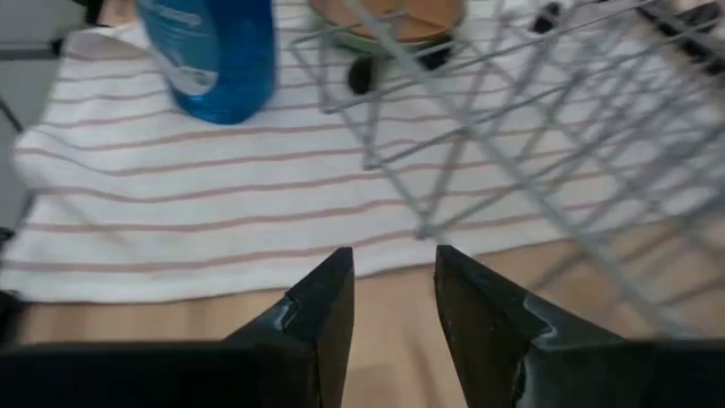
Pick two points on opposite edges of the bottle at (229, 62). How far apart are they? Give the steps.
True size: about 9.9 cm
Edge pixels: (156, 62), (275, 62)
Apparent size = 275 - 156 = 119 px
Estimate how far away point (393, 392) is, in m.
0.23
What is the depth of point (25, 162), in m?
0.27
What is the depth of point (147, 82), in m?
0.36
